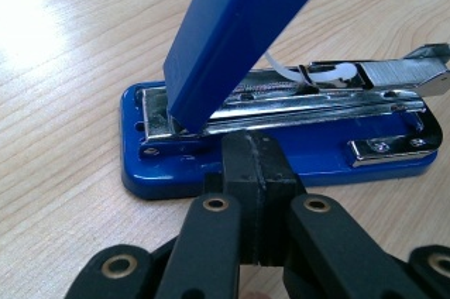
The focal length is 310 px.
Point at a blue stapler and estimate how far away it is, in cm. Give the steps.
Position in the image: (343, 112)
Endpoints: (126, 90), (445, 90)
Span in pixels = 445 − 126 = 319 px
True span ≈ 12.8 cm
Distance from the camera = focal length × true span ÷ span in pixels = 310 × 12.8 ÷ 319 = 12.4 cm
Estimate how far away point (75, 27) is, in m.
0.157
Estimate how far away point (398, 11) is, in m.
0.208
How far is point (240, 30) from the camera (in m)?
0.069
